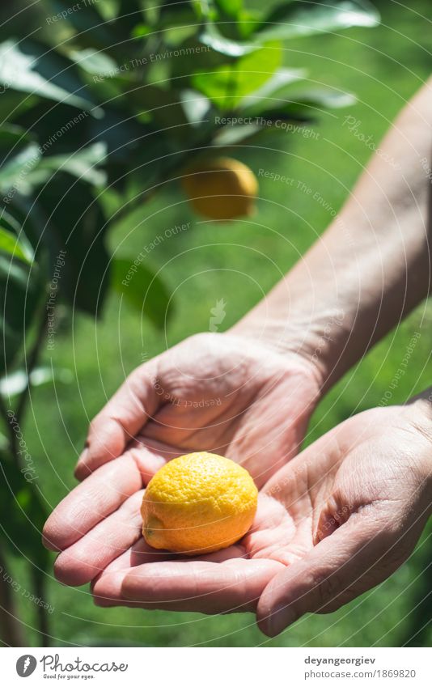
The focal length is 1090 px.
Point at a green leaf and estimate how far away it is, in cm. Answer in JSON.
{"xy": [78, 241], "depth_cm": 66.4}
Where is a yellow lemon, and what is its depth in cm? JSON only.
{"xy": [198, 504], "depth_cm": 61.2}
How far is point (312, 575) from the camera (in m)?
0.547
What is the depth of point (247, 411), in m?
0.700
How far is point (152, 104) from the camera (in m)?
0.661
